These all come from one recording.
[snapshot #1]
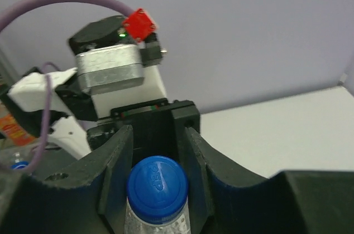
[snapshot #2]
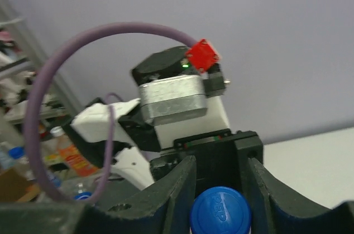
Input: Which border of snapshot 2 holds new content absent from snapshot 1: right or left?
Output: left
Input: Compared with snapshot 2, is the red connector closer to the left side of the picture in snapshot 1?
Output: yes
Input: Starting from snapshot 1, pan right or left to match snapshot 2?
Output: left
